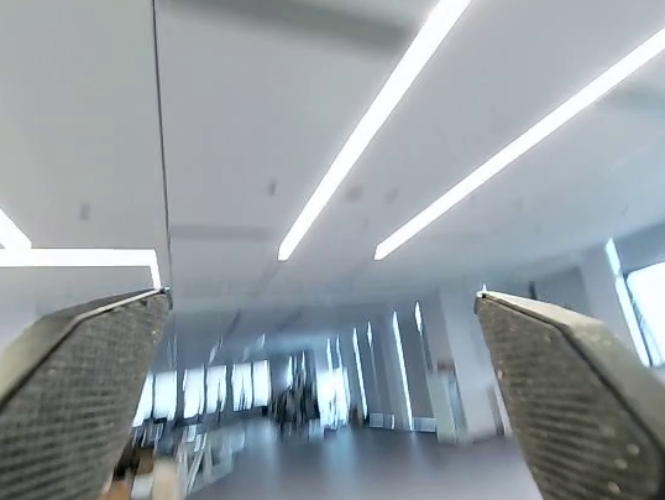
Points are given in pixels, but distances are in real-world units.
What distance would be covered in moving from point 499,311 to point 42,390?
0.313 feet

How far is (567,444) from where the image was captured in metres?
0.073

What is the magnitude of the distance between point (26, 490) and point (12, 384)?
21 millimetres

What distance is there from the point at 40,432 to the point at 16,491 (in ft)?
0.034

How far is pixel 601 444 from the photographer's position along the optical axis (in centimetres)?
6.6

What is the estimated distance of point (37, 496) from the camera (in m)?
0.067

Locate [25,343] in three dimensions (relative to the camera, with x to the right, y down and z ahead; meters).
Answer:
(-0.058, 0.018, 0.069)

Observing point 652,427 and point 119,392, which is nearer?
point 652,427

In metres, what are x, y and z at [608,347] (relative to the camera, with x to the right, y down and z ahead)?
(0.051, 0.018, 0.068)

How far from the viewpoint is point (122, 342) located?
0.080 meters

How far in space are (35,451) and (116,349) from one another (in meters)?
0.022

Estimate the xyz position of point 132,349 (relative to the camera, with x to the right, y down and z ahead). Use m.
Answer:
(-0.046, 0.023, 0.084)

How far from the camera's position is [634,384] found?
63mm

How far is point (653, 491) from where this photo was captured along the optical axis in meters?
0.057

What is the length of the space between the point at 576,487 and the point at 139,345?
10.0cm

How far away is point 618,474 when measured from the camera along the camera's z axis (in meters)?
0.063

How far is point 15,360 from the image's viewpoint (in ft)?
0.214

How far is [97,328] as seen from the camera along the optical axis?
74 mm
